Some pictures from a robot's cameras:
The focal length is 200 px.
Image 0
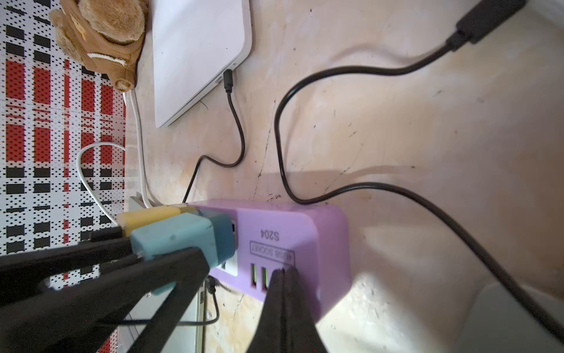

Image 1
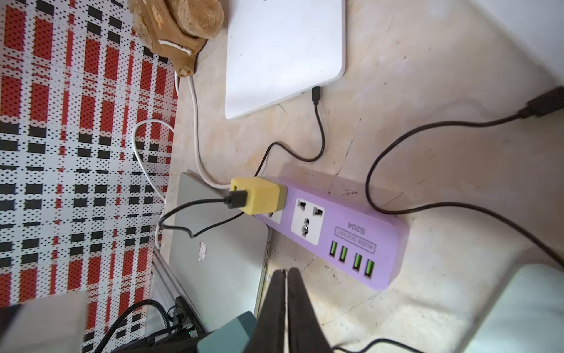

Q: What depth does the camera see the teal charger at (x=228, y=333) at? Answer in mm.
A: 151 mm.
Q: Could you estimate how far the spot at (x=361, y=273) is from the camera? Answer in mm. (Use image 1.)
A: 155 mm.
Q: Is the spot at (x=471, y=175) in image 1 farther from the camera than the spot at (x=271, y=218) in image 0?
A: Yep.
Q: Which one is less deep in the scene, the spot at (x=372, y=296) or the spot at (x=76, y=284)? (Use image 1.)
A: The spot at (x=372, y=296).
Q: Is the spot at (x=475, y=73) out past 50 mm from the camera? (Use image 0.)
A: Yep.
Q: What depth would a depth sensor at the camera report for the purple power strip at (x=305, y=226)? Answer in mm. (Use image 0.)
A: 87 mm.
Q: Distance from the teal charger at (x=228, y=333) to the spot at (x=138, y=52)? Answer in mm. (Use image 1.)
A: 614 mm.
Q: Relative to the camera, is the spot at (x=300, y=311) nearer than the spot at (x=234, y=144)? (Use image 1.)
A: Yep.
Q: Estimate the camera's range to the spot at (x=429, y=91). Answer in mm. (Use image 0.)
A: 77 mm.
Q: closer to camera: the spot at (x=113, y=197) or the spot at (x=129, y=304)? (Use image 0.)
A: The spot at (x=129, y=304).
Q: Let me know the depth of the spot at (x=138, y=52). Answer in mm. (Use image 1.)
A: 493 mm.
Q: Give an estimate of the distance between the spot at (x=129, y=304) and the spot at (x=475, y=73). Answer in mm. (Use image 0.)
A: 170 mm.
